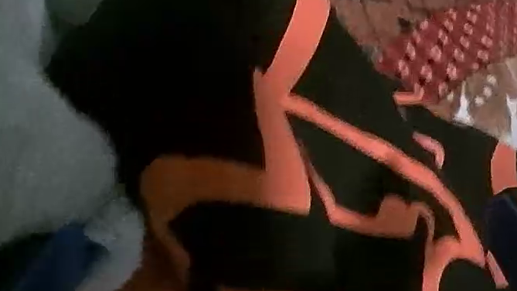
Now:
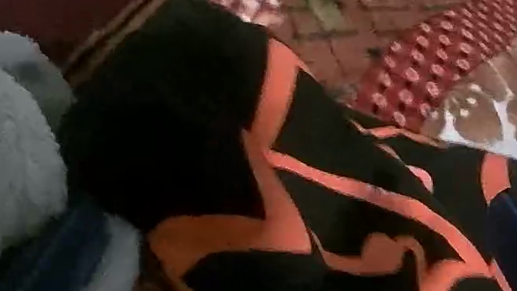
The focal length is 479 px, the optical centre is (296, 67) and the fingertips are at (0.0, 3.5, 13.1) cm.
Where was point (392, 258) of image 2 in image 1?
[406, 220]
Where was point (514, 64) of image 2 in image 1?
out of view
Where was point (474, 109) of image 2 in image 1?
[488, 100]
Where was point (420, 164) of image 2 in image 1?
[435, 137]
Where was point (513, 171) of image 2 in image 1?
out of view
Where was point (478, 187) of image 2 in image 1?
[487, 172]
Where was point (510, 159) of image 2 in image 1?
out of view
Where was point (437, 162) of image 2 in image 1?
[452, 139]
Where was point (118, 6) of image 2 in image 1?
out of view
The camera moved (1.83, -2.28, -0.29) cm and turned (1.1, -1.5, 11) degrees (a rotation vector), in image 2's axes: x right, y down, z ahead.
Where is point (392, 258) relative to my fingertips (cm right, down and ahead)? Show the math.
In image 1: (406, 220)
Lens distortion: large, but it mostly cancels out here
Corrected for the turn = (406, 220) rotated by (-1.1, 1.5, -11) degrees = (448, 206)
Parallax in x = 448 − 392 = 56 px
Pixels from centre = 448 − 296 = 152 px
Depth = (focal length × move right − pixels from centre × move ahead) / parallax = (479 × 1.83 − 152 × (-0.29)) / 56 = (876.57 − (-44.08)) / 56 = 920.65 / 56 = 16.4 cm
Right of the camera ≈ 3.6 cm
Down from the camera ≈ 7.0 cm
From the fingertips = (right, down, depth) − fingertips = (3.6, 7.0, 16.4) − (0.0, 3.5, 13.1) = (3.6, 3.5, 3.3) cm
Between the fingers? no
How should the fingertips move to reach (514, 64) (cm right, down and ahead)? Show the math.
In image 1: out of view, so can't triangulate
Depth by eye ≈ 31.9 cm
Right of the camera ≈ 15.7 cm
Down from the camera ≈ -0.2 cm
From the fingertips = (right, down, depth) − fingertips = (15.7, -0.2, 31.9) − (0.0, 3.5, 13.1) = (15.7, -3.7, 18.8) cm
Between the fingers? no
